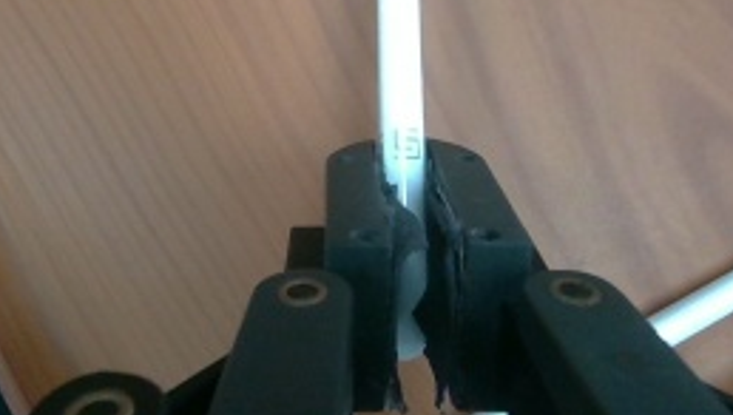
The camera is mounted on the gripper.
Find the real distance, not the image one, between the spot at pixel 407,89 and the spot at pixel 166,302. (in centimetres)

That's roughly 6.8cm.

Find the real distance, not the image one, between the spot at pixel 700,336 and the spot at pixel 717,251. (in centimetres)

That's roughly 1.7cm.

Find the real distance, not the image one, between the spot at pixel 561,228 and the spot at pixel 169,336. (in centimetres)

That's roughly 8.3cm.

what is distance of the spot at pixel 407,89 to the camera
(in centimetres)

9.8cm from the camera.

What distance separates the spot at pixel 544,169 from the camera (centimetres)?

The spot at pixel 544,169 sits about 12.6cm away.

How far does the camera sit from the spot at pixel 700,336 (centimetres)?

That's 12.7cm.

Can you tell how far the spot at pixel 717,251 is from the camera (centimetres)?

12.6cm from the camera.

Does the spot at pixel 166,302 sit beyond the 9cm mark from the camera?

yes

